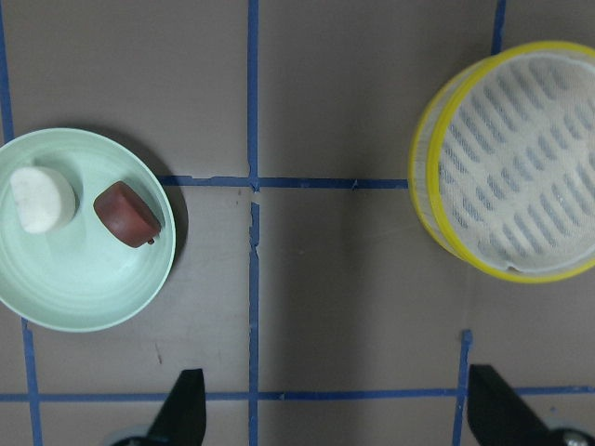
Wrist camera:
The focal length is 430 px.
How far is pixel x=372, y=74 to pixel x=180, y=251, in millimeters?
~270 millimeters.
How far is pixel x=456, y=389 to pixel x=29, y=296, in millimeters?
~483 millimeters.
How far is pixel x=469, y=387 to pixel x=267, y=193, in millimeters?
~331 millimeters.
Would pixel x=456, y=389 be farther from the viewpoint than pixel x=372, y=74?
Yes.
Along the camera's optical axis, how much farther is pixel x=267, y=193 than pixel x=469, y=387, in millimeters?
~306 millimeters.
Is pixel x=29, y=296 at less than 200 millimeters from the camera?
No.
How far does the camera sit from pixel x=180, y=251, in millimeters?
~458 millimeters.
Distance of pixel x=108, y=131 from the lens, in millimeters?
~432 millimeters.
